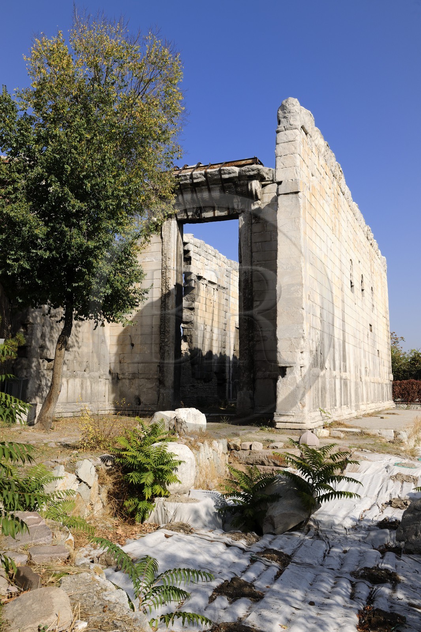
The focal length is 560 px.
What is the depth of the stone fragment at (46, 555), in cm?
600.0
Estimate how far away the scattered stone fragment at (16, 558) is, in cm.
622.7
